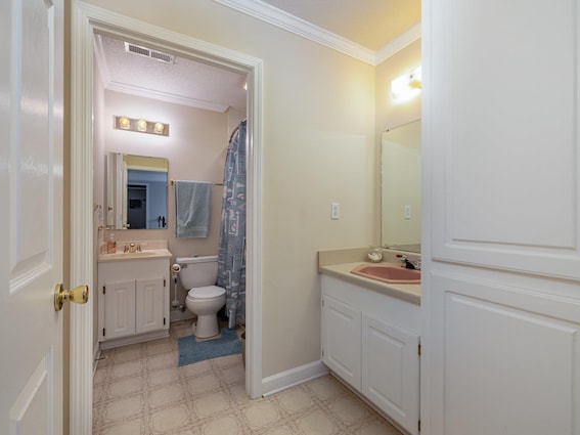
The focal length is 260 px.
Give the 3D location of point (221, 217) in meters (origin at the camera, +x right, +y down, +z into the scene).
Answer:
(-0.85, 0.00, 3.23)

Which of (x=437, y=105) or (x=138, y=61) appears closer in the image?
(x=437, y=105)

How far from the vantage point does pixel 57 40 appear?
732 millimetres

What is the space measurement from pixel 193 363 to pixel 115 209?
1825 mm

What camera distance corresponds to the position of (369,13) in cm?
174

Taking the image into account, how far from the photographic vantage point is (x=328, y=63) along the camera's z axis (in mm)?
2002

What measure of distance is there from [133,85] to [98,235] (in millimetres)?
1627

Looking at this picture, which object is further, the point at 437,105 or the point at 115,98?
the point at 115,98

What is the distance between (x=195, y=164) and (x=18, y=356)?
2.96m

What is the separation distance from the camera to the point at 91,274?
1320 mm

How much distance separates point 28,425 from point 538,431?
1324mm

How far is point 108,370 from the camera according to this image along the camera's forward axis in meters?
2.07

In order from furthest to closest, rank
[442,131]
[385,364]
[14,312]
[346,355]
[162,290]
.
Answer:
[162,290] > [346,355] > [385,364] > [442,131] > [14,312]

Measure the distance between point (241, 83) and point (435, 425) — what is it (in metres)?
2.99

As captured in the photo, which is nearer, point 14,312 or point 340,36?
point 14,312

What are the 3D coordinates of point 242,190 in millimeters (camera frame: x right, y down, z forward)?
(-492, -280, 2713)

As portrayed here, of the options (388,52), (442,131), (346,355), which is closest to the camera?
(442,131)

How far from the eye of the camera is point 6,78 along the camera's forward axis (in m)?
0.45

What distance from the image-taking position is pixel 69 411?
1.24 metres

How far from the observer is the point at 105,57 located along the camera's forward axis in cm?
231

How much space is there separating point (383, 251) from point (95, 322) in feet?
8.42

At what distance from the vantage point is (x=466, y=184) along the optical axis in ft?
3.10

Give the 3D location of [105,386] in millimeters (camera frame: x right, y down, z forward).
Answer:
(-1313, 1205, 1862)
